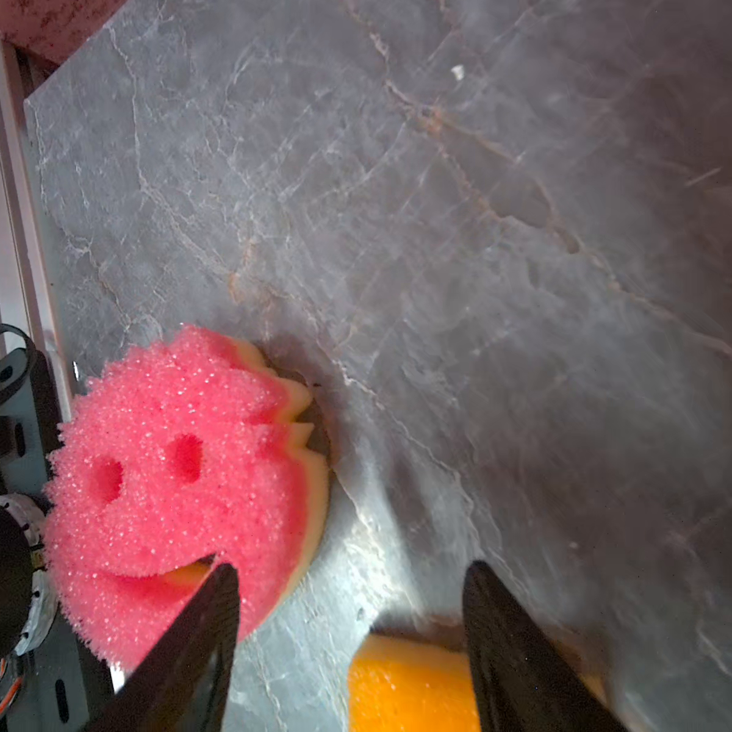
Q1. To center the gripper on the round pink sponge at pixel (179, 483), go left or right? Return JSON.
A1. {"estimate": "left"}

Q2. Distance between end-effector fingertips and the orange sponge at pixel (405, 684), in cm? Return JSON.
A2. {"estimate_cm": 5.1}

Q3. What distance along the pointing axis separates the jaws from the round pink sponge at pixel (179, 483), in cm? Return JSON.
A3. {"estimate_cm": 4.4}

